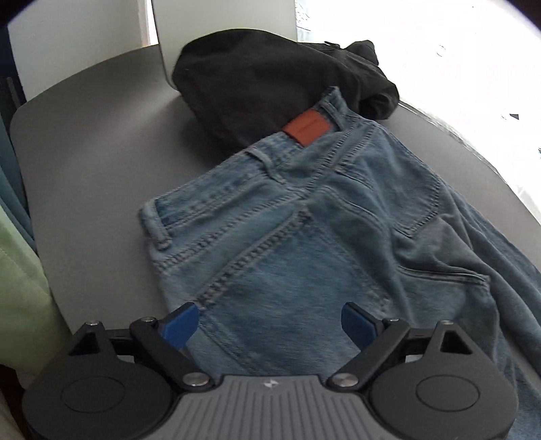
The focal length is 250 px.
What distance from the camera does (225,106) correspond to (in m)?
0.253

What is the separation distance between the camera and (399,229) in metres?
0.237

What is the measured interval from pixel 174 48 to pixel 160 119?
169 millimetres

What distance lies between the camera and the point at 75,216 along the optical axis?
21.8 centimetres

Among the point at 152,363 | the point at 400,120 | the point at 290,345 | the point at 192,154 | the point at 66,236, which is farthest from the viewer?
the point at 400,120

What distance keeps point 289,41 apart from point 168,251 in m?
0.292

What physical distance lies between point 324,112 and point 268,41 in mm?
120

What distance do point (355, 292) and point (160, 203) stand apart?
0.620 feet

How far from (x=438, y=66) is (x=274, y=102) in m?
0.461

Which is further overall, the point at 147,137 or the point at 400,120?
the point at 400,120

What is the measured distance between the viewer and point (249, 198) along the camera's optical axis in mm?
231

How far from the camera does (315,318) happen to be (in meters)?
0.188

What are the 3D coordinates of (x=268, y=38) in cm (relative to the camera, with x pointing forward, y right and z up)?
(23.9, -0.2, 26.1)

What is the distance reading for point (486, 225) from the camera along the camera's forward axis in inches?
10.62

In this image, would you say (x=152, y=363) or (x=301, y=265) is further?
(x=301, y=265)

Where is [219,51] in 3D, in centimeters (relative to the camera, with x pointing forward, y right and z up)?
(24.5, -6.5, 24.5)

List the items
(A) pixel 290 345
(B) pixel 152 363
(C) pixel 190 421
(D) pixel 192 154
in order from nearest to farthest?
(C) pixel 190 421, (B) pixel 152 363, (A) pixel 290 345, (D) pixel 192 154

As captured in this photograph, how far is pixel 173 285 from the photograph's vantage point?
0.186 m

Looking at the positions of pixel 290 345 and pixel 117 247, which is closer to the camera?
pixel 290 345

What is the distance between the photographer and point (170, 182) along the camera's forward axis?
0.252 m

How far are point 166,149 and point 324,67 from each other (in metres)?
0.230

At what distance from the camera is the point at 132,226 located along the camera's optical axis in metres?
0.218

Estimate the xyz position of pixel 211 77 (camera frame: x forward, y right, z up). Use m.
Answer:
(0.249, -0.070, 0.202)
